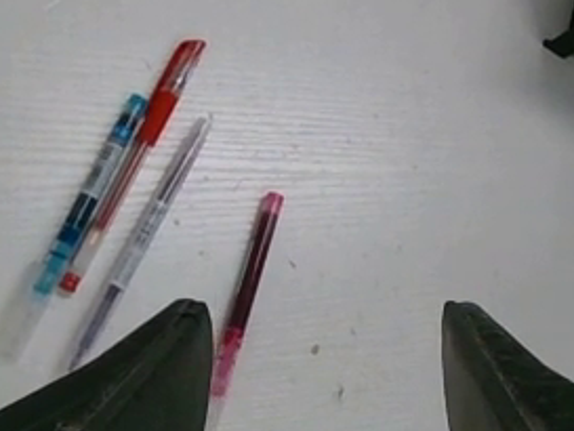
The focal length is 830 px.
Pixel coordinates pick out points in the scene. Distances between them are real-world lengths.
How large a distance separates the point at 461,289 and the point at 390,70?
13.7cm

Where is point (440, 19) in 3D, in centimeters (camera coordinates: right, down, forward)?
(9.8, -12.4, 51.6)

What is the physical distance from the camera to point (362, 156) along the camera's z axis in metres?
0.472

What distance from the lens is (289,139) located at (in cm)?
45.7

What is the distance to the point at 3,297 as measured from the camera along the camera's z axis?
15.14 inches

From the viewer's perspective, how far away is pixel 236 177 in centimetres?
44.0

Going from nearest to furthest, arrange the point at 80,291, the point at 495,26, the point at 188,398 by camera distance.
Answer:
the point at 188,398, the point at 80,291, the point at 495,26

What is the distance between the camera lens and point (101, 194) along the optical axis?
0.406 metres

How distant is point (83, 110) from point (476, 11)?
262mm

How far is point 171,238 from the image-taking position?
0.420 metres

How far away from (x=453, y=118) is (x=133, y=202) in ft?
0.673

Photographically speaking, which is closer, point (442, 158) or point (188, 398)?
point (188, 398)

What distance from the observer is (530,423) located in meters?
0.086

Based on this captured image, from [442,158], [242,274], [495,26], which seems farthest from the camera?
[495,26]

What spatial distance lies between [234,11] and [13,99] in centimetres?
12.9

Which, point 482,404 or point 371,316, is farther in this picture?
point 371,316

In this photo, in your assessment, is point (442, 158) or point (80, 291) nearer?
point (80, 291)

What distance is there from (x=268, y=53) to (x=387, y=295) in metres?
0.151

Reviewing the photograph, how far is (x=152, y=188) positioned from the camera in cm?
42.2

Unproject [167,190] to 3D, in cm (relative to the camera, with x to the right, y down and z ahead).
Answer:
(-5.9, -1.3, 42.1)

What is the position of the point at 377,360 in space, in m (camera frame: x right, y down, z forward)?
(0.050, 0.080, 0.448)

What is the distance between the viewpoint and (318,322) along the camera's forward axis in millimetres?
440

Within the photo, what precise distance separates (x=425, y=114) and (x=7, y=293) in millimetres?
257
